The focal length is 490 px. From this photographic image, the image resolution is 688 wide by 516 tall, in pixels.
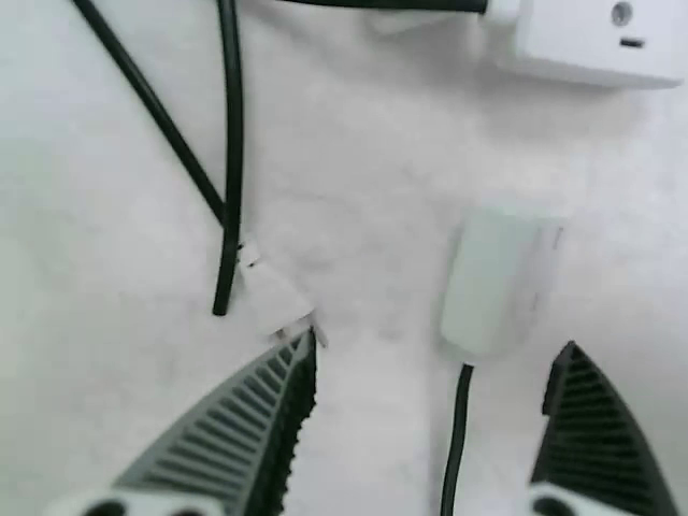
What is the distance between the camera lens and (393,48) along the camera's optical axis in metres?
0.131

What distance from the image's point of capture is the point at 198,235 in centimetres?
15.3

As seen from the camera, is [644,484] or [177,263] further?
[177,263]

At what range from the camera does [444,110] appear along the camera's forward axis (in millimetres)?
137

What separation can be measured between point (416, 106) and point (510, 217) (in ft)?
0.147

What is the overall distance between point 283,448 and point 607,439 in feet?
0.198

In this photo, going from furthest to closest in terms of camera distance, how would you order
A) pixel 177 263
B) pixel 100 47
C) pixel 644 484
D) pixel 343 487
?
pixel 343 487 > pixel 177 263 > pixel 100 47 > pixel 644 484

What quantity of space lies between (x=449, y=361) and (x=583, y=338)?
45 millimetres

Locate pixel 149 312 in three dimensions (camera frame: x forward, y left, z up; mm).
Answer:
(166, 62, -20)

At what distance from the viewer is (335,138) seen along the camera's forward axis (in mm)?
140

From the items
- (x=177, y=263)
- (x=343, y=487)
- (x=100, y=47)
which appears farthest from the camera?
(x=343, y=487)

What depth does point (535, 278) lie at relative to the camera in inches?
6.21

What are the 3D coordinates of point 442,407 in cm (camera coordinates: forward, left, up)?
(17.9, -4.0, -5.7)

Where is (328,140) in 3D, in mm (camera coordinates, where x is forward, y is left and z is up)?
(140, 1, 32)

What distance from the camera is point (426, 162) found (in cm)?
14.3

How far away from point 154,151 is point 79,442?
0.126 m

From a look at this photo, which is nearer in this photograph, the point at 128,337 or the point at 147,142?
the point at 147,142

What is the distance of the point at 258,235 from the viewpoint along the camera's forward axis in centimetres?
15.2

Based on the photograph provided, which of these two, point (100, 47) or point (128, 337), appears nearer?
point (100, 47)

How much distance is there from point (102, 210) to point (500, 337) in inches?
5.32

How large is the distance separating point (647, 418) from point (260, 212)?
6.30 inches

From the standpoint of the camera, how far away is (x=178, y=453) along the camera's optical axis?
88 mm

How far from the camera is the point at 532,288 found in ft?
0.523
